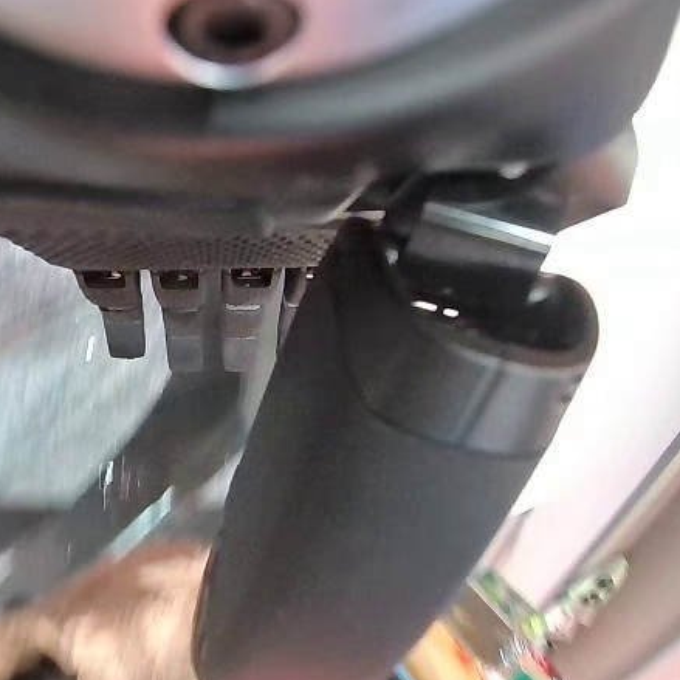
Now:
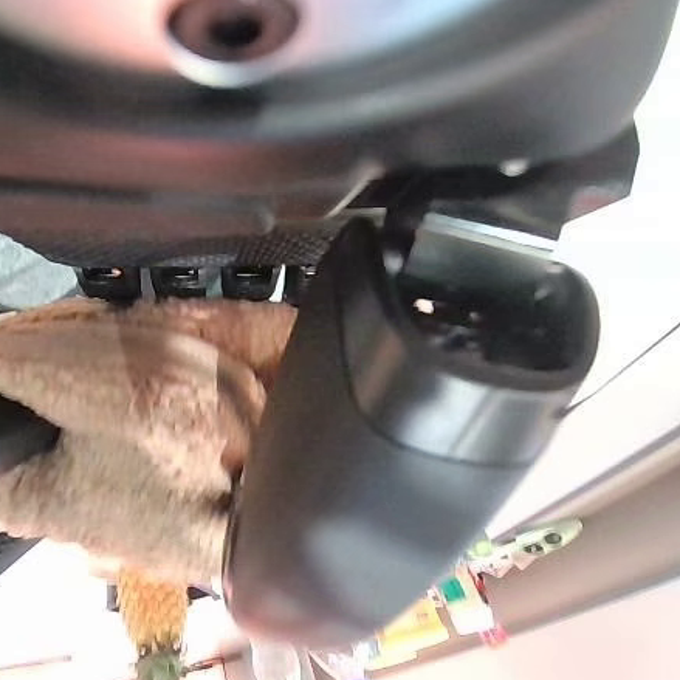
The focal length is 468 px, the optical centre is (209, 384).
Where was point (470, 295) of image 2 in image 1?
on the gripper
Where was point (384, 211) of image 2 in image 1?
on the gripper
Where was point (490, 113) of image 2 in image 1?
on the gripper
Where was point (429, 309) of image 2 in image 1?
on the gripper
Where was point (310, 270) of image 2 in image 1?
on the gripper
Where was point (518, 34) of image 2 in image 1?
on the gripper
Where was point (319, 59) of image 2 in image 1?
on the gripper
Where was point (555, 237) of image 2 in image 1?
on the gripper
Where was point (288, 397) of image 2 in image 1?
on the gripper
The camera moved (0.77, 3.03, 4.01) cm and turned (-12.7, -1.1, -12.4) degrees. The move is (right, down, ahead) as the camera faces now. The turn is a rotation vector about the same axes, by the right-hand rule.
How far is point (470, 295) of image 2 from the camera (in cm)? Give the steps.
Match in image 1: it moves with the camera, so can't triangulate
Estimated depth ~ 5.6 cm
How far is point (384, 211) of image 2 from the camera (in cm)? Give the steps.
Match in image 1: it moves with the camera, so can't triangulate
Estimated depth ~ 6.0 cm
